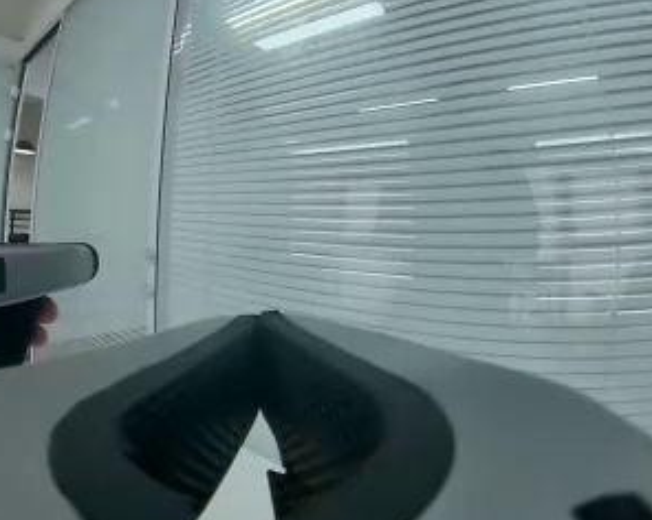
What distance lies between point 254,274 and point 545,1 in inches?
28.20

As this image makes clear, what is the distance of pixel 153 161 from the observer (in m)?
0.80

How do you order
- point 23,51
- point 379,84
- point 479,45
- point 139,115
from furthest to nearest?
1. point 23,51
2. point 139,115
3. point 379,84
4. point 479,45

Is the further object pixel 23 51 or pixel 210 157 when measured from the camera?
pixel 23 51

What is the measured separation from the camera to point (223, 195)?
0.71 metres

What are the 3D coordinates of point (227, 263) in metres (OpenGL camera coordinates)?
(-0.211, -0.013, -0.720)

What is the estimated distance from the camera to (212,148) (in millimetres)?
707

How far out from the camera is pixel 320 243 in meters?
0.62

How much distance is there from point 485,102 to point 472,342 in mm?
362

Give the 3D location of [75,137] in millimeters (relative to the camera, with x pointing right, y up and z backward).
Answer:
(-1006, 441, -1038)

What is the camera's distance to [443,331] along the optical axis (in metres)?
0.55

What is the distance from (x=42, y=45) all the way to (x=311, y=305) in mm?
2649

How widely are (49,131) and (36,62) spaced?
123.2cm

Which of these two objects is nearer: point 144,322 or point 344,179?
point 344,179

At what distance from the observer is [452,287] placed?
531 mm

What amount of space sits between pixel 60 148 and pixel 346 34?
1359 millimetres

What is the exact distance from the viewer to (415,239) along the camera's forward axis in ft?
1.78

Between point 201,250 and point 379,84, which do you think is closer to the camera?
point 379,84

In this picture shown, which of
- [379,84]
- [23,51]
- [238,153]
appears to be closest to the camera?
[379,84]

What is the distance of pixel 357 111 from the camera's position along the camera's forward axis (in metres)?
0.55

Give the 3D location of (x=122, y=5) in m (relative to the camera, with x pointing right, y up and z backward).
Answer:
(-0.777, 0.955, -0.868)

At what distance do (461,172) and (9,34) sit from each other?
337.7 centimetres

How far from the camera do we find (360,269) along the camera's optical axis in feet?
1.94
